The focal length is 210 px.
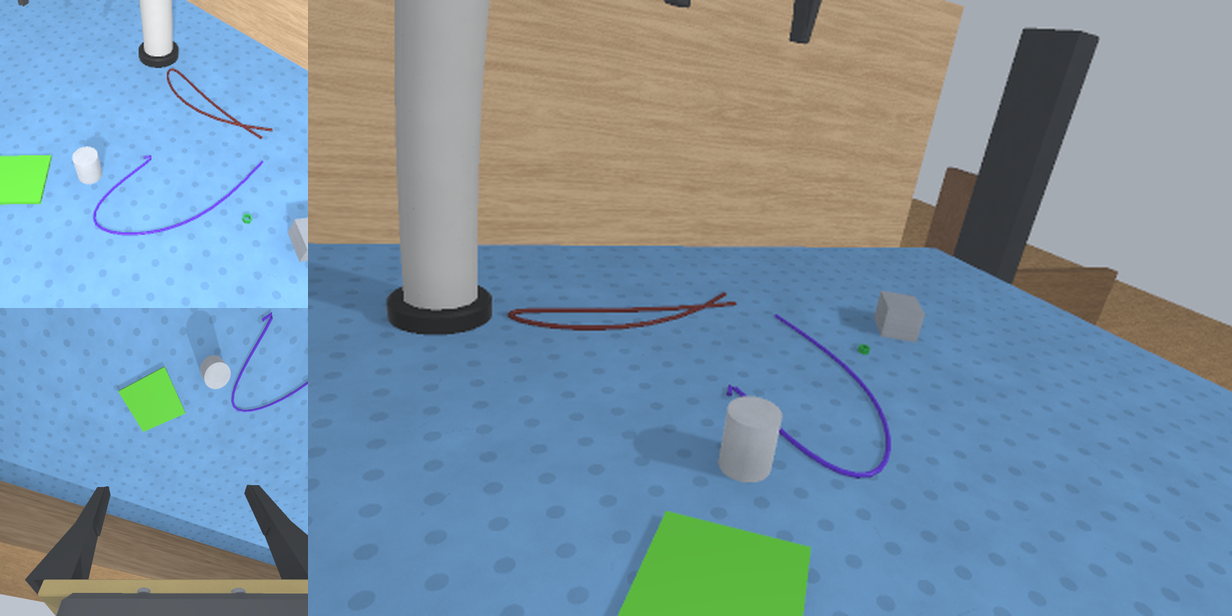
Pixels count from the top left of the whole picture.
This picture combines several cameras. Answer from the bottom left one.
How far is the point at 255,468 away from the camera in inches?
19.61

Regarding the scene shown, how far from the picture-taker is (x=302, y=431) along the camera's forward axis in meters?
0.43

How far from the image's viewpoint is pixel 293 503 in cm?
56.8

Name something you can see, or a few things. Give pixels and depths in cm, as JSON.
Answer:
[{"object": "cylinder", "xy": [215, 372], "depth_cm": 32.2}, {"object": "tile", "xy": [153, 400], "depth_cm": 39.6}]

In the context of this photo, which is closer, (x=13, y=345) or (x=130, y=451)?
(x=13, y=345)

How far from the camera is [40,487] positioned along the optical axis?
566 millimetres

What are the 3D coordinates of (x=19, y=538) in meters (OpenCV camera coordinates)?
(-0.306, 0.175, 0.478)

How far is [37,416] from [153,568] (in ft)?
1.55

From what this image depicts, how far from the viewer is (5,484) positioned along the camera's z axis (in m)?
0.56

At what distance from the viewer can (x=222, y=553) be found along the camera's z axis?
2.342 feet

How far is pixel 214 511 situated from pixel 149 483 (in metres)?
0.21

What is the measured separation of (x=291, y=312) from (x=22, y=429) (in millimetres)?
532

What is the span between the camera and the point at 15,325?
0.34 meters

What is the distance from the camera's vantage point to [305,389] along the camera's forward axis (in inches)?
14.93

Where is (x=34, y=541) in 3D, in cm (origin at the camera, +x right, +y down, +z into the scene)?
(-27.8, 18.4, 48.8)

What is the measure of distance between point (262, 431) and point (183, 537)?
0.42 metres
